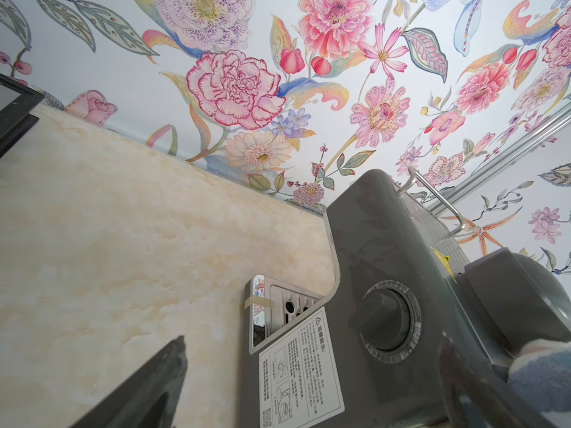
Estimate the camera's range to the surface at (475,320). 6.7 inches
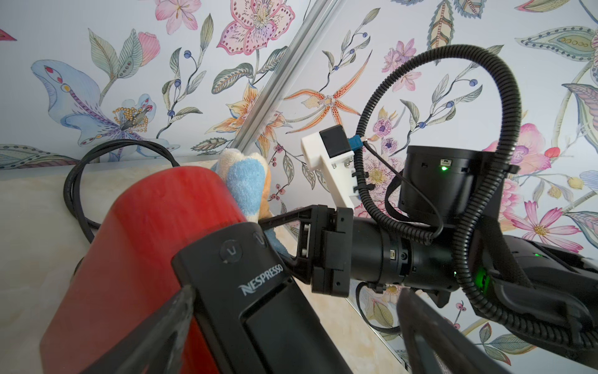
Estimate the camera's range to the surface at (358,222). 7.8 inches
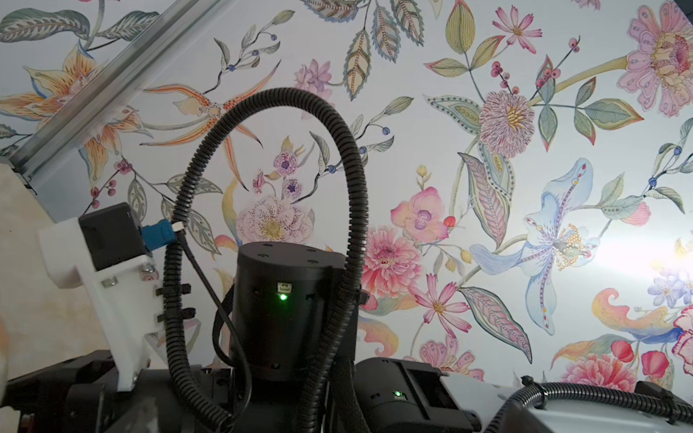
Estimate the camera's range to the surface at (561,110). 23.1 inches
